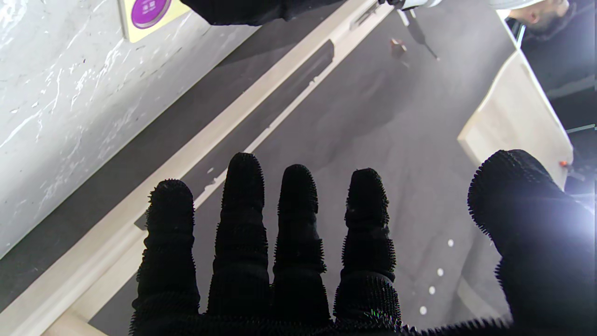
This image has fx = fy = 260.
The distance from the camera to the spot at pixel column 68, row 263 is 38.8 centimetres.
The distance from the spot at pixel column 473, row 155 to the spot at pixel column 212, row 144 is 78.9 centimetres.
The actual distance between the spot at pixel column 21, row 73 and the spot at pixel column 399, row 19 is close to 84.2 centimetres.
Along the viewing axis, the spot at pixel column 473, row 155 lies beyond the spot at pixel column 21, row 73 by 62.3 centimetres.
